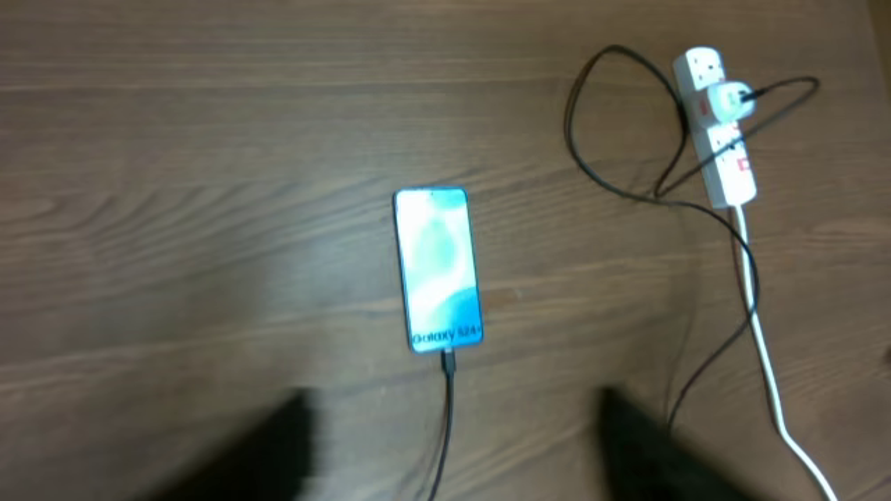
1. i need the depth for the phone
44.1 centimeters
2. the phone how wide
7.4 centimeters
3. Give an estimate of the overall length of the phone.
15.7 centimeters
